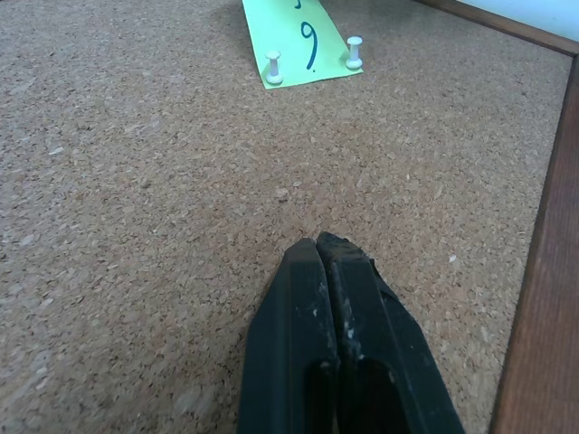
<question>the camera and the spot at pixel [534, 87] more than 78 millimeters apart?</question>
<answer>yes</answer>
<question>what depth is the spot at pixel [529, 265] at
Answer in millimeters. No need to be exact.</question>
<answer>about 111 millimeters</answer>
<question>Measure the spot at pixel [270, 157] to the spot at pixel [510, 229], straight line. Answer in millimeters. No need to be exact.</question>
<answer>about 86 millimeters</answer>
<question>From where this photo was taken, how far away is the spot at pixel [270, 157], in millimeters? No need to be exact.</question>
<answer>about 128 millimeters</answer>
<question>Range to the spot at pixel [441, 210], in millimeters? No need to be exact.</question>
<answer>about 122 millimeters</answer>
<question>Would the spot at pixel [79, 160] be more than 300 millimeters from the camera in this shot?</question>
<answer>no</answer>
